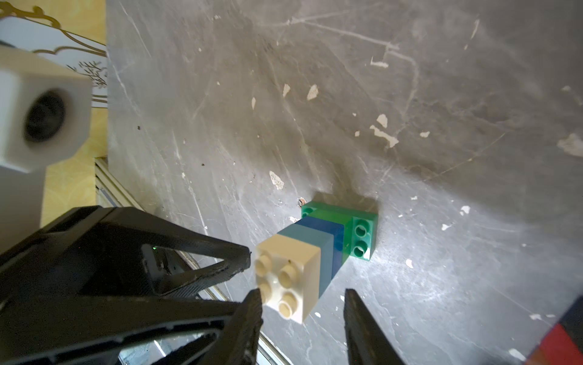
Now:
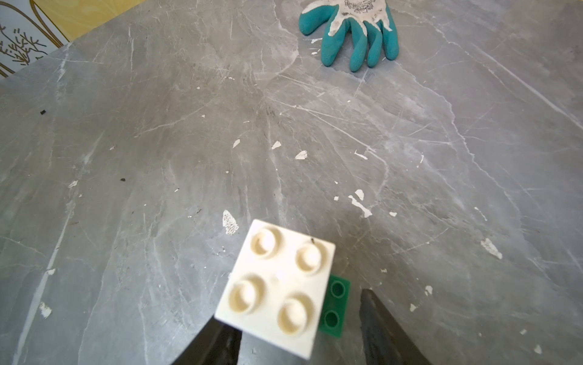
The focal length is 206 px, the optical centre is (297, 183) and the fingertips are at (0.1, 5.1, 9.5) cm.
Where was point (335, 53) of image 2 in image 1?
out of view
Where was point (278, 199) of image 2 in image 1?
[304, 150]
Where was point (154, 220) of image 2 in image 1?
[233, 189]
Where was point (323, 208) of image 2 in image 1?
[346, 149]
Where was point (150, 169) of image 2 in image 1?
[212, 151]
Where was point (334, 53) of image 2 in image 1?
out of view
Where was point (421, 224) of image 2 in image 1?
[463, 138]
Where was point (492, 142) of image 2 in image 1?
out of view
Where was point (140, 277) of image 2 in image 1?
[244, 225]
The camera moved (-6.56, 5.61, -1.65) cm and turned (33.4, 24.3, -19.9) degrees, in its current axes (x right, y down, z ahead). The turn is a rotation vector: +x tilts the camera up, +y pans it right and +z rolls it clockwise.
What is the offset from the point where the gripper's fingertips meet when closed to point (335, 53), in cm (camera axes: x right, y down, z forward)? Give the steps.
Match in image 1: out of view, so can't triangulate
Depth ≈ 25.4 cm
Right of the camera ≈ 4.7 cm
Down from the camera ≈ -14.9 cm
Offset = (right, down, depth) - fingertips = (4.7, -14.9, 25.4) - (0.1, 5.1, 9.5) = (4.6, -20.0, 15.9) cm
Is that point where the fingertips would close? no
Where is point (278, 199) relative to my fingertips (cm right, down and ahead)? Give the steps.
Match in image 1: (304, 150)
Lens distortion: small
Corrected for the turn = (304, 150) rotated by (-33.4, -24.3, 19.9) degrees = (197, 265)
Disparity in x = 197 - 278 = -81 px
Pixels from centre = 197 - 297 = -100 px
Depth = (focal length * move right - pixels from centre * move ahead) / disparity = (206 * (-6.56) - (-100) * (-1.65)) / (-81) = (-1351.36 - 165) / (-81) = -1516.36 / (-81) = 18.7 cm
Right of the camera = (x - centre x) * depth / focal length = (278 - 297) * 18.7 / 206 = -1.7 cm
Down from the camera = (y - centre y) * depth / focal length = (199 - 183) * 18.7 / 206 = 1.5 cm
Offset = (right, down, depth) - fingertips = (-1.7, 1.5, 18.7) - (0.1, 5.1, 9.5) = (-1.8, -3.6, 9.2) cm
Is that point where the fingertips would close? no
